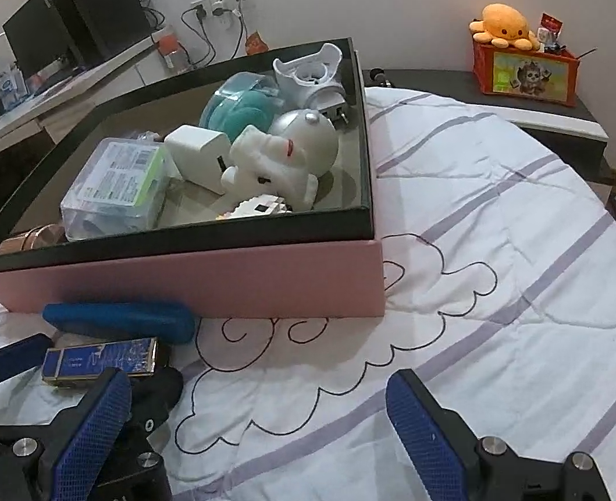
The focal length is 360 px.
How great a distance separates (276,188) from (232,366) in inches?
3.51

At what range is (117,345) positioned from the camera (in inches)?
6.09

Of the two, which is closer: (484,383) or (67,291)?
(484,383)

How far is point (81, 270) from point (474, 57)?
1234 millimetres

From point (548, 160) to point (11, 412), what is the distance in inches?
14.95

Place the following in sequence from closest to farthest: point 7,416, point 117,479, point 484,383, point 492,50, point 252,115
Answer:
point 117,479, point 484,383, point 7,416, point 252,115, point 492,50

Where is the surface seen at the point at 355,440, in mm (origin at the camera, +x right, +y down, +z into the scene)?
(19, 68, 117)

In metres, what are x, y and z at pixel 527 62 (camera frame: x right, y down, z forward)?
(0.648, -0.541, 0.782)

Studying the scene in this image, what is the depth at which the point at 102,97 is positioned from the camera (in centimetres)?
92.3

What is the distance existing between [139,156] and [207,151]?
0.190ft

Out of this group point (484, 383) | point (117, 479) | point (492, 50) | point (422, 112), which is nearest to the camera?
point (117, 479)

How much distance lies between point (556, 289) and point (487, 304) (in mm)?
39

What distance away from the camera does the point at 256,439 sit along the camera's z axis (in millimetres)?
124

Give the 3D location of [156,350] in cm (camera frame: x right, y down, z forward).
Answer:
(-7.0, 4.6, 15.2)

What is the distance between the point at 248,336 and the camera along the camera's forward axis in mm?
159

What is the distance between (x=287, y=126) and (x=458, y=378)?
0.491 ft

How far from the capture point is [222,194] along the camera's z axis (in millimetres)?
231

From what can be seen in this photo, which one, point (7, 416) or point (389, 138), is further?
point (389, 138)

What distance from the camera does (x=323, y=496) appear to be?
4.11 inches

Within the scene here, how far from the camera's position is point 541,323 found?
13.0 cm

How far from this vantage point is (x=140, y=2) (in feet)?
3.46

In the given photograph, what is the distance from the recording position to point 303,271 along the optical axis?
13.6 centimetres

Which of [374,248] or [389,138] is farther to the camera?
[389,138]
